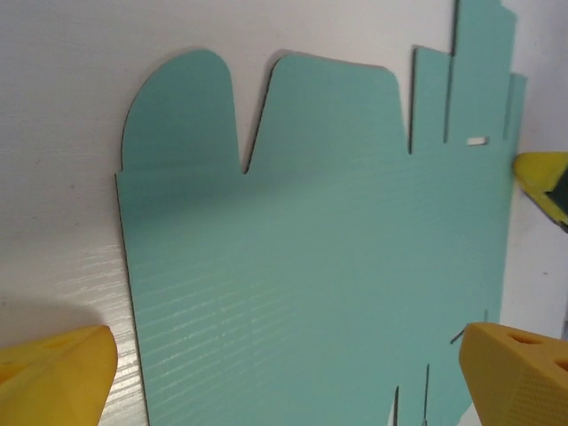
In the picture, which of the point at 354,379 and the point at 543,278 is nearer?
the point at 354,379

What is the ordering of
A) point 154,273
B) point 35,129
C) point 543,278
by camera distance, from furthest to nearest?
point 543,278
point 154,273
point 35,129

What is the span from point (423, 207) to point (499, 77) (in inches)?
4.87

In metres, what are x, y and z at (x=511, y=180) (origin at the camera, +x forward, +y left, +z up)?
(0.286, -0.191, 0.027)

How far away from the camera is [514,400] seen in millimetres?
73

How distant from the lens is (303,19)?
121 millimetres

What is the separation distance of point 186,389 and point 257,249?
1.99 inches

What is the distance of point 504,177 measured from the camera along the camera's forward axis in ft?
0.900

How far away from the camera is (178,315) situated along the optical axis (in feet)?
0.348

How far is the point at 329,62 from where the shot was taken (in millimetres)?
132

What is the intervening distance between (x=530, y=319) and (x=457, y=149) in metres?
0.316

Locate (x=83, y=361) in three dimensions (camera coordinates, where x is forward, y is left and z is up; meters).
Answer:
(0.079, 0.045, -0.034)

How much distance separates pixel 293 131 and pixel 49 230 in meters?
0.081

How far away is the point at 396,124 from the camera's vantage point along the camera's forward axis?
167 millimetres

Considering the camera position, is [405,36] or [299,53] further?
[405,36]

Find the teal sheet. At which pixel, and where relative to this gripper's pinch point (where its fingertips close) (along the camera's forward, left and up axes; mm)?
(311, 266), offset (49, -10, 13)

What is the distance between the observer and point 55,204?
8.1 centimetres

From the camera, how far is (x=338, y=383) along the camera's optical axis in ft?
0.548
